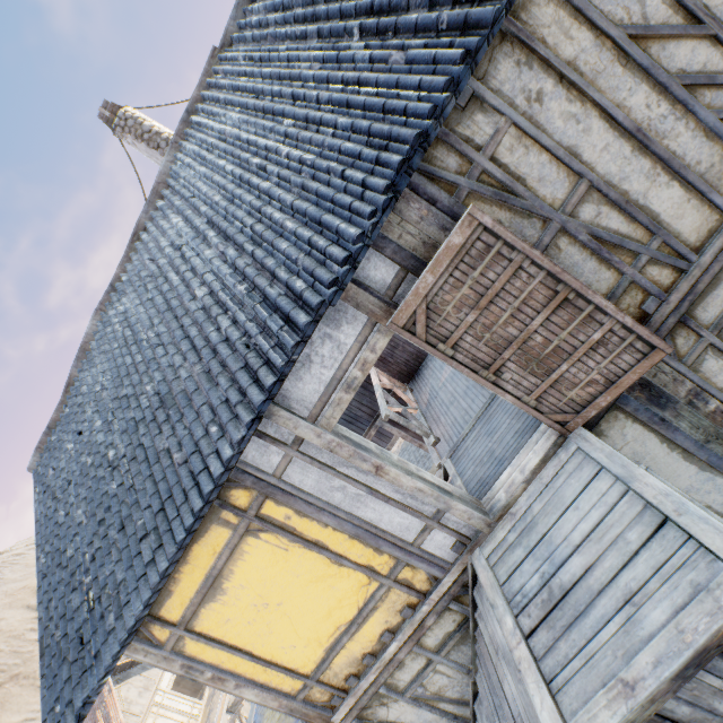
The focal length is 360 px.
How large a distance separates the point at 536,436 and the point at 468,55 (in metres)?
3.52

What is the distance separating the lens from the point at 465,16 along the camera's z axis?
2404 millimetres

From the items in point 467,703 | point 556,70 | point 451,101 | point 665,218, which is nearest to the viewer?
point 451,101

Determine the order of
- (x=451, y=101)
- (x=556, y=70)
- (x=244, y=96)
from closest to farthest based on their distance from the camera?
1. (x=451, y=101)
2. (x=556, y=70)
3. (x=244, y=96)

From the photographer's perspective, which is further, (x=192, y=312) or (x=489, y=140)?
(x=192, y=312)

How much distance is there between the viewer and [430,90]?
2447 millimetres

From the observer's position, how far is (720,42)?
2926 millimetres

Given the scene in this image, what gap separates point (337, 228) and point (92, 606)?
15.9 ft

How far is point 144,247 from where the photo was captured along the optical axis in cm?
555

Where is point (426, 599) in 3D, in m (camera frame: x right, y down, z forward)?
(0.77, 2.80, 4.26)

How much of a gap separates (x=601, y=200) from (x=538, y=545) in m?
3.18

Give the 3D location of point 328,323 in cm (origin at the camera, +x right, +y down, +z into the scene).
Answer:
(-31, -36, 339)

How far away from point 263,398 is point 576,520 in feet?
9.49

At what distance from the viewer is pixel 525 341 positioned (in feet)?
10.6

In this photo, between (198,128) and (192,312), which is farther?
(198,128)

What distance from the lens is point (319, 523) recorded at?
3965 millimetres

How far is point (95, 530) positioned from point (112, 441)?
3.48 feet

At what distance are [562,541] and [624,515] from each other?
0.59 meters

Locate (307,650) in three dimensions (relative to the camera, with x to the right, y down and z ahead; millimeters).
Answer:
(-658, 3540, 4434)

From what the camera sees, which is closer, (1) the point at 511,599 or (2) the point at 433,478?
(1) the point at 511,599

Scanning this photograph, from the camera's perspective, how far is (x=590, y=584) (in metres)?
2.79

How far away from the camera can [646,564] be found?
8.29 ft

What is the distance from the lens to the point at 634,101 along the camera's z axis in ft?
9.91
